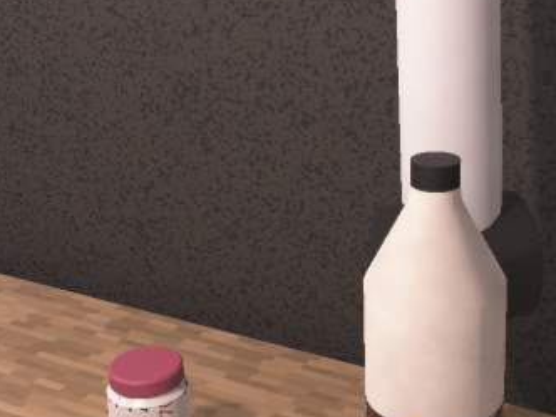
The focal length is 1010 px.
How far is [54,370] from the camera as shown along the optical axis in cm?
101.6

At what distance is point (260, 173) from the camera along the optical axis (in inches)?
40.64

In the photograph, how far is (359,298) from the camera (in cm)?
101.7

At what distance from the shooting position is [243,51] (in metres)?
0.994

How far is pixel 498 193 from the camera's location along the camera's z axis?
2.299 ft

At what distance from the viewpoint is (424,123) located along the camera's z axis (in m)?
0.678

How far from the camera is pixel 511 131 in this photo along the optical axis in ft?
2.848
